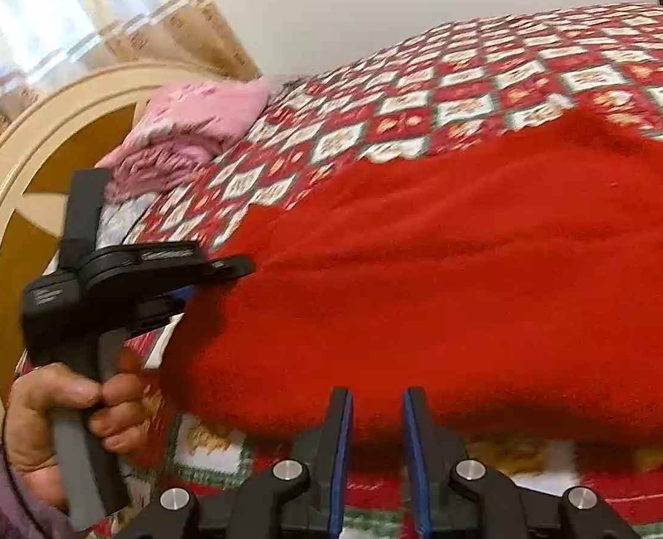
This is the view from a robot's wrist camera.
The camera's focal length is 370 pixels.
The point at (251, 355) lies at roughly 224mm from the camera.
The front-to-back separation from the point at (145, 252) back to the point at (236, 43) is 1484mm.
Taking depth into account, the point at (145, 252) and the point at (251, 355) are 91mm apart.
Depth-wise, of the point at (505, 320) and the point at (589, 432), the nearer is the point at (589, 432).
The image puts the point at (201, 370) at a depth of 227mm.
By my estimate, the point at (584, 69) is 374mm from the camera.
